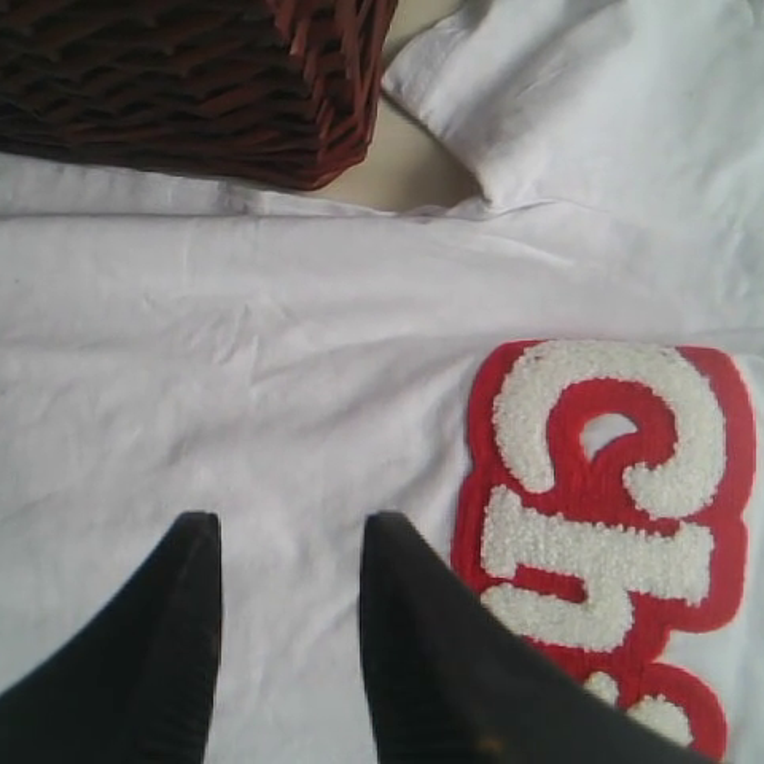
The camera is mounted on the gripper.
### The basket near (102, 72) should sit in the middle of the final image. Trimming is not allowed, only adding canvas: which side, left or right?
left

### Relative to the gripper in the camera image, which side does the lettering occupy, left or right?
right

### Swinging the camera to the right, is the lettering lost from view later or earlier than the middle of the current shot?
later

